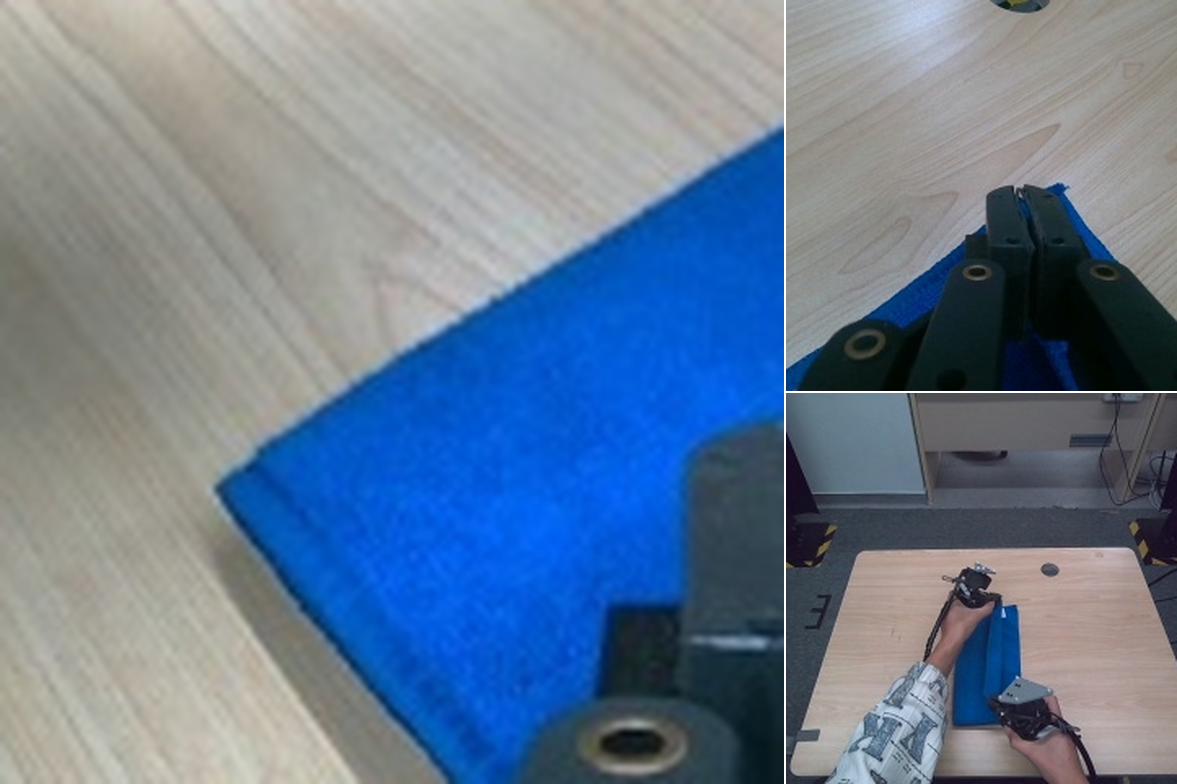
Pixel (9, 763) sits 0.173 m from the camera.
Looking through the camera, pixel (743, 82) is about 0.222 m away.
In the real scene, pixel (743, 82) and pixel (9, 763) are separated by 0.151 m, point to point.
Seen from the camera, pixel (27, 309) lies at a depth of 0.221 m.
